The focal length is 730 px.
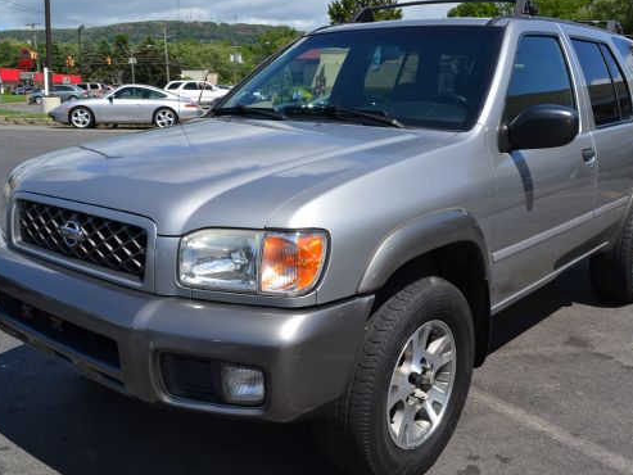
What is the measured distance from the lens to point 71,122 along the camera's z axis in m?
22.0

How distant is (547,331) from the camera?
15.3 ft

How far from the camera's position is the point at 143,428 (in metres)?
3.30

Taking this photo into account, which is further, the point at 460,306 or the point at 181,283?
the point at 460,306

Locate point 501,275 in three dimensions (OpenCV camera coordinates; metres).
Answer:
(0.84, 0.17, 3.32)

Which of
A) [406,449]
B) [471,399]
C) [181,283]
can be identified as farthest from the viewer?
[471,399]

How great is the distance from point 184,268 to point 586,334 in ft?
10.3

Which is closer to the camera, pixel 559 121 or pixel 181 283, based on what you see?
pixel 181 283

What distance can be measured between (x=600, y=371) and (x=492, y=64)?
1816mm

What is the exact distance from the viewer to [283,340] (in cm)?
222

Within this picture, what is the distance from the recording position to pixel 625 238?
15.7 feet

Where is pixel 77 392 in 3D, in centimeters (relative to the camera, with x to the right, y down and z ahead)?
(-120, 78, 366)

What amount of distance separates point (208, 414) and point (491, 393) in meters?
1.83

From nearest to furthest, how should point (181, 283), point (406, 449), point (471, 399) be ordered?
1. point (181, 283)
2. point (406, 449)
3. point (471, 399)

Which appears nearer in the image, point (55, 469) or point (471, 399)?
point (55, 469)

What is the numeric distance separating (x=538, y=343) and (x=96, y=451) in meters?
2.66

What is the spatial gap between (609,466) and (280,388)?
5.23 ft

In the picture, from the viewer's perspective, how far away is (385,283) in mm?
2621

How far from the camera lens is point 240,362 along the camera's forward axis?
2.24 metres

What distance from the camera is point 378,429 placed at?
2569 millimetres

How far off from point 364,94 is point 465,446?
5.74ft

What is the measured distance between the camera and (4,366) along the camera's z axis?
155 inches

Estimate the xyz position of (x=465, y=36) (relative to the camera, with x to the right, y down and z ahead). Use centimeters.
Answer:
(74, -99, 361)
